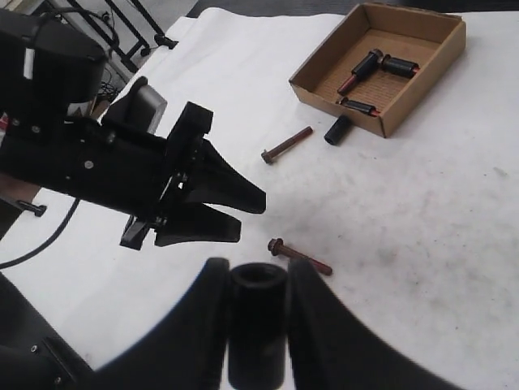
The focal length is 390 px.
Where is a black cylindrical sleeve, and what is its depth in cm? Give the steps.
Pixel: (257, 325)
Endpoints: (230, 325), (285, 326)
Apparent size = sqrt((285 - 230)^2 + (326 - 325)^2) = 55 px
Physical size ≈ 1.5 cm
Depth = focal length * physical size / apparent size = 390 * 1.5 / 55 = 10.6 cm
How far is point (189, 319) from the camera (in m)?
0.081
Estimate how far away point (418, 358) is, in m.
0.331
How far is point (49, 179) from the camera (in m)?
0.278
